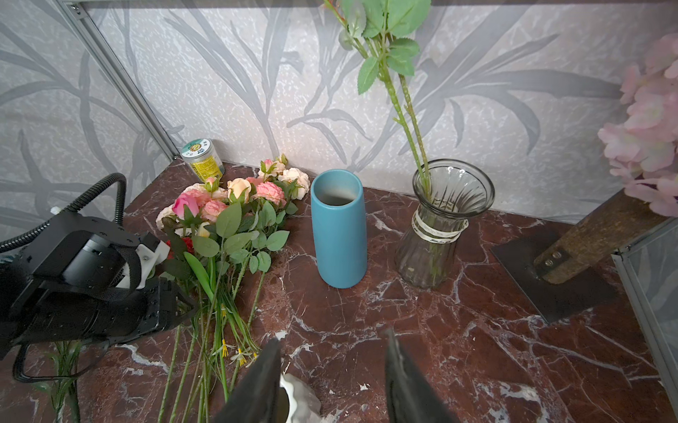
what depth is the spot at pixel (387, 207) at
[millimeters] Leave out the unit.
574

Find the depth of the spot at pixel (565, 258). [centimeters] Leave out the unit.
38.7

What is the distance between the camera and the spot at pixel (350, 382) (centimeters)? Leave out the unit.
37.4

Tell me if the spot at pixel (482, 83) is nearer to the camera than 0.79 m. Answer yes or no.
Yes.

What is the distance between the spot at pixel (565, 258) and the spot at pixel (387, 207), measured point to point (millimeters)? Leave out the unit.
319

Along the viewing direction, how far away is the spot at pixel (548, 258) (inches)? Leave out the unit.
16.2

